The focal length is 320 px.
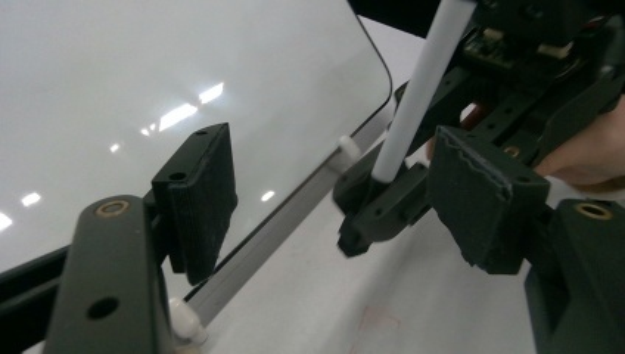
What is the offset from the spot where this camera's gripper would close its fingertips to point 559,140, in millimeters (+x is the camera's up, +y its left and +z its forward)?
(11, -102, 30)

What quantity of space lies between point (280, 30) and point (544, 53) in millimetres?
178

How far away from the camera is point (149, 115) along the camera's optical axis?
0.180 metres

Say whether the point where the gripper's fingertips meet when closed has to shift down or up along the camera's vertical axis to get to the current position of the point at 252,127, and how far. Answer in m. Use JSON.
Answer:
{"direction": "up", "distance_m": 0.029}

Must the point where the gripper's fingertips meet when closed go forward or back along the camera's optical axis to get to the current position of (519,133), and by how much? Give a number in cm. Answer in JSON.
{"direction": "forward", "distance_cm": 2.9}

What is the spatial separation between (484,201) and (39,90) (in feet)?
0.640

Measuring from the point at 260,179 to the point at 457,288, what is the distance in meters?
0.158

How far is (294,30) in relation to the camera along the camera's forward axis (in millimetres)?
256

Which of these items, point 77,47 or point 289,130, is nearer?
point 77,47

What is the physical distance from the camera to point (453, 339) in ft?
0.663

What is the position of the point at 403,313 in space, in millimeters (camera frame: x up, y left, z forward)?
(-90, -60, 211)

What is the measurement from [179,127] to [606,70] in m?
0.207

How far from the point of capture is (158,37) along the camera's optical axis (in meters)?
0.191

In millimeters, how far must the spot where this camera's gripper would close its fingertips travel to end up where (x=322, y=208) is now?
156

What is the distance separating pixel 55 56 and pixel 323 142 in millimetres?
170

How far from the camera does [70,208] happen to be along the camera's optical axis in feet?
0.498

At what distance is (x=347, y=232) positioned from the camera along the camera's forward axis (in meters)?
0.149

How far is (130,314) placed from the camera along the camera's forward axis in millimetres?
49

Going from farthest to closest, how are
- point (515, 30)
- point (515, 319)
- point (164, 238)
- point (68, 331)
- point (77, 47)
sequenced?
point (515, 319)
point (77, 47)
point (515, 30)
point (164, 238)
point (68, 331)

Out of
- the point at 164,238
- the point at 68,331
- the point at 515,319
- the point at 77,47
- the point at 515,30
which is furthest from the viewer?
the point at 515,319

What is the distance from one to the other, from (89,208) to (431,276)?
0.714 feet

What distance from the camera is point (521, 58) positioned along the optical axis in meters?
0.143

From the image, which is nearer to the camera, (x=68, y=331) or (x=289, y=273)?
(x=68, y=331)

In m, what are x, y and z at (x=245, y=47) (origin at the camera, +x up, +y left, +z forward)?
(0.091, 0.048, 0.226)

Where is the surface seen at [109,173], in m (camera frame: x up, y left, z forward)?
(0.002, 0.105, 0.164)

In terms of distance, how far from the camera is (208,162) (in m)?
0.087
